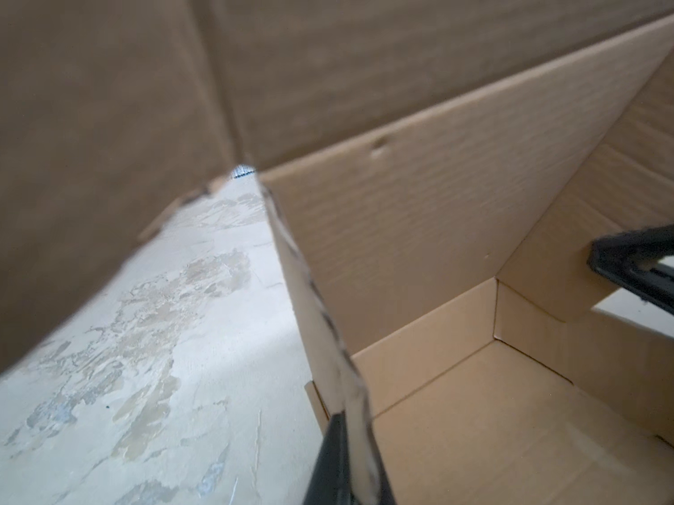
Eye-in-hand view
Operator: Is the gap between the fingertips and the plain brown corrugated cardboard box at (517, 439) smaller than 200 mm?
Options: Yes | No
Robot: Yes
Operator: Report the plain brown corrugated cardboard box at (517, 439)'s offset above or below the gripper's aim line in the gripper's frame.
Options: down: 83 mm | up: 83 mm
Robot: down: 83 mm
